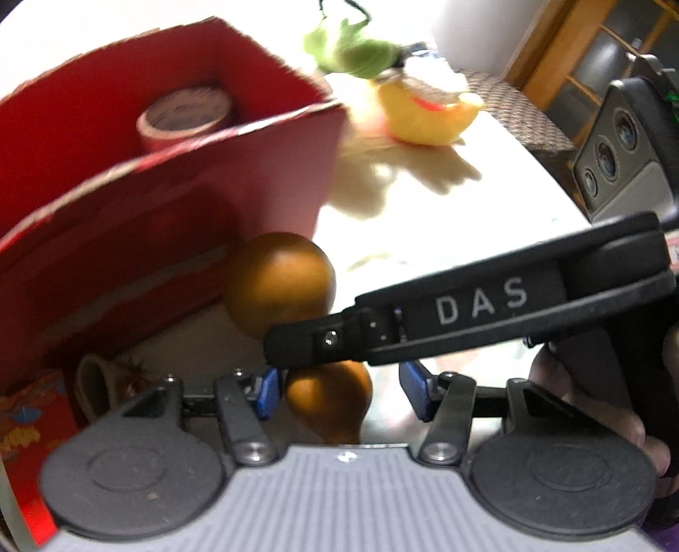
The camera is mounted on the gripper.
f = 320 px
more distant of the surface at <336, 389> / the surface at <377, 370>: the surface at <377, 370>
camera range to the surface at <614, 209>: 101 mm
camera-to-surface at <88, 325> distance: 121 mm
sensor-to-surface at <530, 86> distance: 1167 mm
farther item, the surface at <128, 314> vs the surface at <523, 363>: the surface at <523, 363>
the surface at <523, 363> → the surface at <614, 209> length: 174 mm
